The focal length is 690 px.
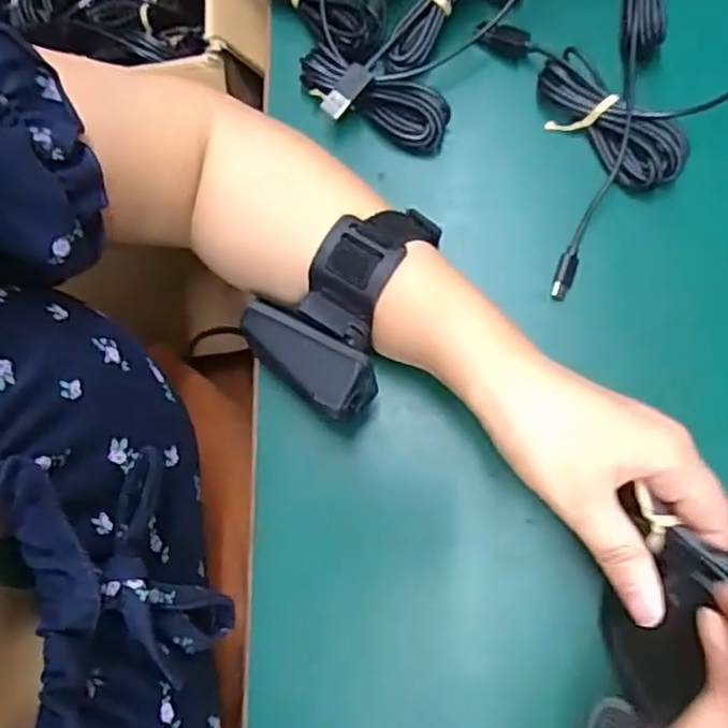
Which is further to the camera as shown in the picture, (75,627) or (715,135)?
(715,135)

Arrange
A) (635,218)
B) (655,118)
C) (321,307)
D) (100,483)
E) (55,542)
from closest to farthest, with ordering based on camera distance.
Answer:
(55,542)
(100,483)
(321,307)
(655,118)
(635,218)

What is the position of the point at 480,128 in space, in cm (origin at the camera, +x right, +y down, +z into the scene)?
(6.5, -13.1, 38.5)

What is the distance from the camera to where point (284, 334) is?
0.32 metres

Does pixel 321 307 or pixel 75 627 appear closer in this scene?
pixel 75 627

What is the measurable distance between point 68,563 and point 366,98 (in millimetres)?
284

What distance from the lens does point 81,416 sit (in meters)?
0.25

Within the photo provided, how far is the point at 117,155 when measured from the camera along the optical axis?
1.043 feet

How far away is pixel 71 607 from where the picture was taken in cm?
21.9

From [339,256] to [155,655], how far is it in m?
0.18

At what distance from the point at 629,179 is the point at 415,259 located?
0.463 feet

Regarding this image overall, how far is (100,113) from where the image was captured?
0.30 meters

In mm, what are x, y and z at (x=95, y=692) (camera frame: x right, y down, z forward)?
(-90, 110, 231)

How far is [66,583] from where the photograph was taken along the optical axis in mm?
218

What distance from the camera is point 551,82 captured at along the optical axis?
36.9 cm

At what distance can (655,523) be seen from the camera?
0.900 ft

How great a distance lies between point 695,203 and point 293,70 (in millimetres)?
245

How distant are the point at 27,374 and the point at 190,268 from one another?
22.9 cm

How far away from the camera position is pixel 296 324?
0.32 m

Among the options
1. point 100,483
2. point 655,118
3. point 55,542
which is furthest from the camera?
point 655,118

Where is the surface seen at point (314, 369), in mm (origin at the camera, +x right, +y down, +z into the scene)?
(-23, 3, 312)

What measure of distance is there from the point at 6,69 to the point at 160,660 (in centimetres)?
22.0

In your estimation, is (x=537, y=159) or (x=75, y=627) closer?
(x=75, y=627)
